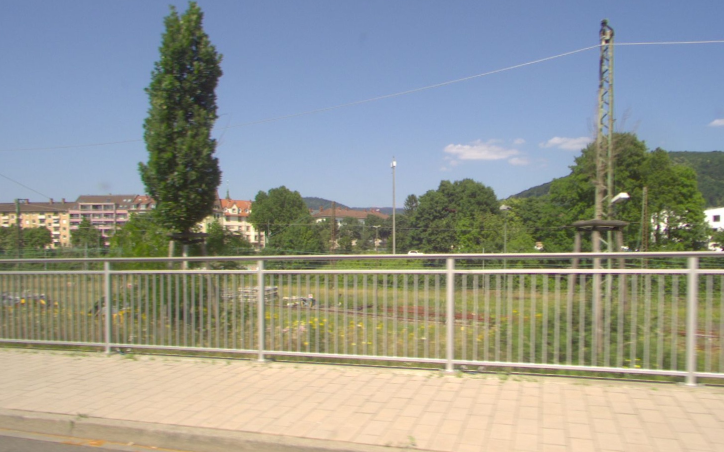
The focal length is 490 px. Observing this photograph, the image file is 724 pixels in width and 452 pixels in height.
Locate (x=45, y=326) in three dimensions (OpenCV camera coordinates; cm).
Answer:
(-534, 166, 875)

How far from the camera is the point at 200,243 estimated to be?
10.1m

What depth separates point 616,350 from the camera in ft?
19.1

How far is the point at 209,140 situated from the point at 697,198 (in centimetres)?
8261

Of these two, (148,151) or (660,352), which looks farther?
(148,151)

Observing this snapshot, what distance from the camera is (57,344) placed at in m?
8.04

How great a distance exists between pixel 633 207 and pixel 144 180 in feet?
266

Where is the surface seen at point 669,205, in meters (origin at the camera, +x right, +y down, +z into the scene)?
(45.64, -2.96, 68.96)

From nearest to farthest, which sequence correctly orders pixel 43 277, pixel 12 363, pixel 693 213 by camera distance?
pixel 12 363 → pixel 43 277 → pixel 693 213

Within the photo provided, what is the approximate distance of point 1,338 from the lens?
25.9ft

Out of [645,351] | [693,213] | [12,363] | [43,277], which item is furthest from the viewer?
[693,213]

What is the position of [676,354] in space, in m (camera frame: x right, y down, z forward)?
(3.67, 1.44, 5.33)

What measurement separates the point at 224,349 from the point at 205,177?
121 inches

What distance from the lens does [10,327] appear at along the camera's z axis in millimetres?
7920

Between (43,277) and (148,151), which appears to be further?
(148,151)

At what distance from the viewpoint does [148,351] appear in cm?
725

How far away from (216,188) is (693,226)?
8071 centimetres

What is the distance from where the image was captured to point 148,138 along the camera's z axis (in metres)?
9.16

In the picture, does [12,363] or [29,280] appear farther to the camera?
[29,280]

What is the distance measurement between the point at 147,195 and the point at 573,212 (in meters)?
76.7

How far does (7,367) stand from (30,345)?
1.77 metres

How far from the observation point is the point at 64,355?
23.3 ft

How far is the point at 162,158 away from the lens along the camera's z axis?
8.72 metres
